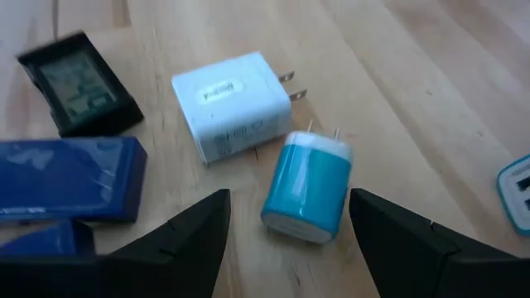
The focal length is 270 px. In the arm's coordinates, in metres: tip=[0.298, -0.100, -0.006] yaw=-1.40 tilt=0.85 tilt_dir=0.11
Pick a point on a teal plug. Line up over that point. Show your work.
Teal plug: at (308, 186)
Going straight down, the gripper lands at: (292, 198)
Offset right in the picture ≈ 0.003 m
Offset up in the picture ≈ -0.002 m
Picture right, in the arm's axes = (cos(yaw), sin(yaw)) = (cos(-1.40), sin(-1.40)) = (0.170, -0.985)
Picture up, in the arm's axes = (-sin(yaw), cos(yaw)) = (0.985, 0.170)
Move = offset right × picture right + offset up × picture up = 0.003 × (0.170, -0.985) + (-0.002) × (0.985, 0.170) = (-0.001, -0.003) m
Goal = tip + move = (0.298, -0.100) + (-0.001, -0.003) = (0.297, -0.103) m
Length of the move = √((-0.001)² + (-0.003)²) = 0.003 m
Already lined up (within 0.02 m)? 0.003 < 0.02, so yes
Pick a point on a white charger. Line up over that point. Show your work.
White charger: at (232, 105)
Going straight down, the gripper lands at: (292, 198)
Offset right in the picture ≈ -0.026 m
Offset up in the picture ≈ 0.032 m
Picture right, in the arm's axes = (cos(yaw), sin(yaw)) = (cos(-1.40), sin(-1.40)) = (0.170, -0.985)
Picture up, in the arm's axes = (-sin(yaw), cos(yaw)) = (0.985, 0.170)
Move = offset right × picture right + offset up × picture up = -0.026 × (0.170, -0.985) + 0.032 × (0.985, 0.170) = (0.027, 0.031) m
Goal = tip + move = (0.298, -0.100) + (0.027, 0.031) = (0.325, -0.069) m
Length of the move = √(0.027² + 0.031²) = 0.041 m
Already lined up (within 0.02 m)? 0.041 ≥ 0.02, so no
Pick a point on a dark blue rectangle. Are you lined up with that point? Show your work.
Dark blue rectangle: at (67, 180)
Going straight down, the gripper lands at: (292, 198)
Offset right in the picture ≈ -0.087 m
Offset up in the picture ≈ 0.003 m
Picture right, in the arm's axes = (cos(yaw), sin(yaw)) = (cos(-1.40), sin(-1.40)) = (0.170, -0.985)
Picture up, in the arm's axes = (-sin(yaw), cos(yaw)) = (0.985, 0.170)
Move = offset right × picture right + offset up × picture up = -0.087 × (0.170, -0.985) + 0.003 × (0.985, 0.170) = (-0.012, 0.086) m
Goal = tip + move = (0.298, -0.100) + (-0.012, 0.086) = (0.286, -0.014) m
Length of the move = √((-0.012)² + 0.086²) = 0.087 m
Lined up (within 0.02 m)? 0.087 ≥ 0.02, so no
